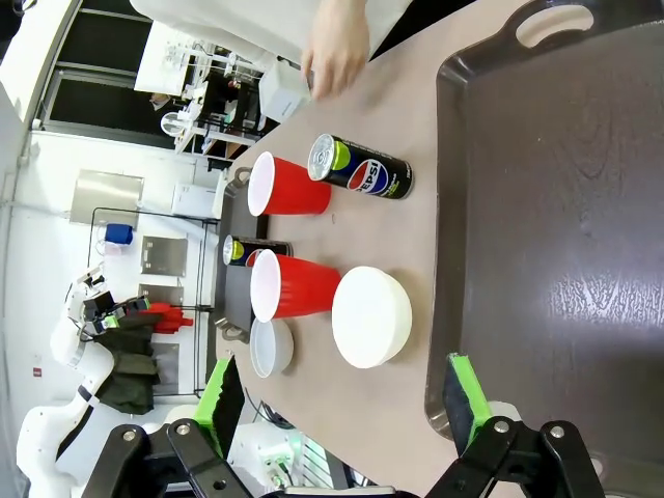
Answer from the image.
Input: I'd like to know the width of the can at (x=342, y=163).
[1] 46 mm [2] 74 mm
Output: 1
Input: Measure longest side of the can at (x=342, y=163).
[1] 119 mm [2] 25 mm [3] 71 mm [4] 43 mm
Output: 1
Input: In this image, which is closer: the can at (x=342, y=163) or the red cup at (x=282, y=189)?
[1] the red cup [2] the can
Output: 2
Input: Find the depth of the bowl at (x=273, y=337).
[1] 284 mm [2] 609 mm
Output: 2
